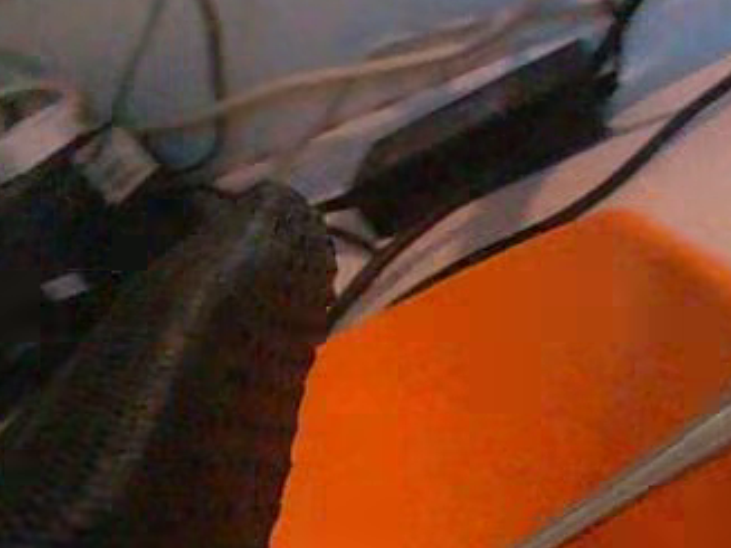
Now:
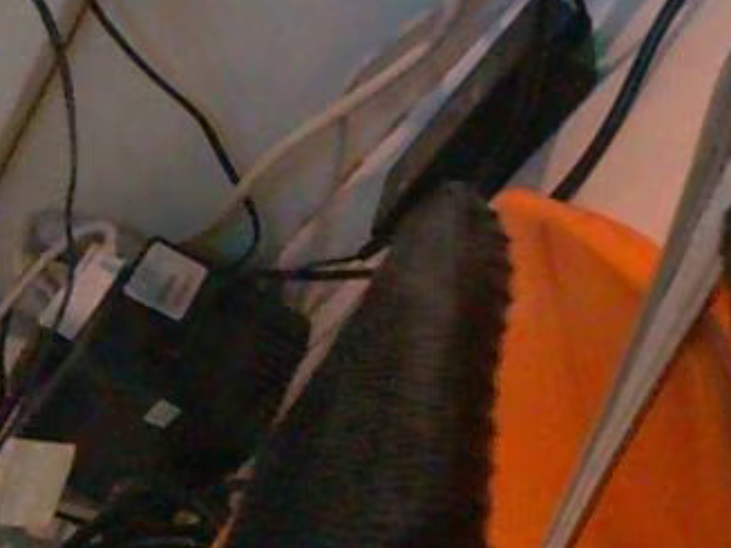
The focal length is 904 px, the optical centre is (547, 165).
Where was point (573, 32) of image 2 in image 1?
[599, 87]
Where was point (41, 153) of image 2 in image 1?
out of view
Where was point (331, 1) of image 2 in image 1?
out of view
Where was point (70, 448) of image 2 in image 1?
out of view
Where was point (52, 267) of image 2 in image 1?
out of view
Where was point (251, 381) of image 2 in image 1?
hidden
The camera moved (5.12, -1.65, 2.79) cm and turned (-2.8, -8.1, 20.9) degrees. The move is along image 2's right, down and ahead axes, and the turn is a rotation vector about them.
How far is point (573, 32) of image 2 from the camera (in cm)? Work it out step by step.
Match in image 1: (599, 87)
Lens distortion: small
Corrected for the turn = (599, 87) rotated by (2.8, 8.1, -20.9) degrees = (687, 4)
Disparity in x = 687 - 573 = 114 px
Pixels from centre = 687 - 547 = 140 px
Depth = (focal length × move right - pixels from centre × move ahead) / disparity = (904 × 5.12 - 140 × 2.79) / 114 = (4628.48 - 390.6) / 114 = 4237.88 / 114 = 37.2 cm
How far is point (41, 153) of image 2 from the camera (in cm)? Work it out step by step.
Match in image 1: out of view, so can't triangulate
Depth by eye ≈ 51.0 cm
